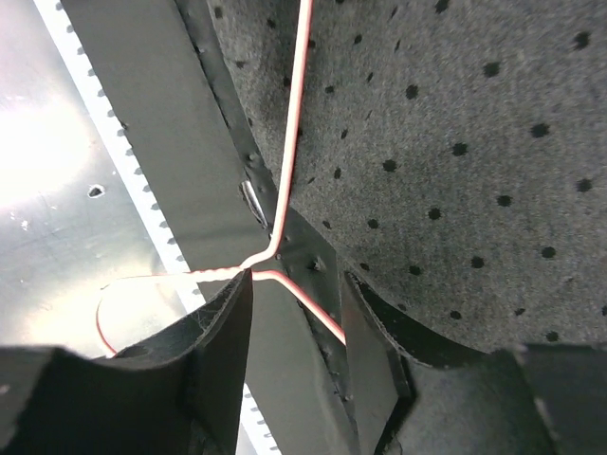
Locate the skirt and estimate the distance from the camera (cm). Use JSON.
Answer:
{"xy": [455, 142], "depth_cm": 11.0}

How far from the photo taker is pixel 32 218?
0.705ft

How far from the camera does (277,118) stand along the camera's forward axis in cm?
14.8

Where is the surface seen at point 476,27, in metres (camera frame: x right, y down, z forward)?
(0.045, -0.052, 0.095)

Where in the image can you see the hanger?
(289, 161)

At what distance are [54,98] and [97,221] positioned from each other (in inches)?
2.71

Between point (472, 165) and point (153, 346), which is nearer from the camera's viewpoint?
point (153, 346)

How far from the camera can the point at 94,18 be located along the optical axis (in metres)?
0.183

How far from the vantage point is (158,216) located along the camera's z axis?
0.680 feet

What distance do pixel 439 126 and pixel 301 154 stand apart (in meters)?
0.059

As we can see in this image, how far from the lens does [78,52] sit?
188mm

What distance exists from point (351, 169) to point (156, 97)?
4.75 inches

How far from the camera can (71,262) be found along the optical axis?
0.723ft

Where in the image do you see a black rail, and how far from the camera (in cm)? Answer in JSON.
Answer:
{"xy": [161, 123], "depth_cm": 19.3}

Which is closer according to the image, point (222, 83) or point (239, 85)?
point (239, 85)

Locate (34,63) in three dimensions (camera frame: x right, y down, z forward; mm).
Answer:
(-140, -86, 192)

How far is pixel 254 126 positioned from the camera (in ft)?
0.498

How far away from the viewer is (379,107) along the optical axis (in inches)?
4.65

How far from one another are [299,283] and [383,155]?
11.0 cm
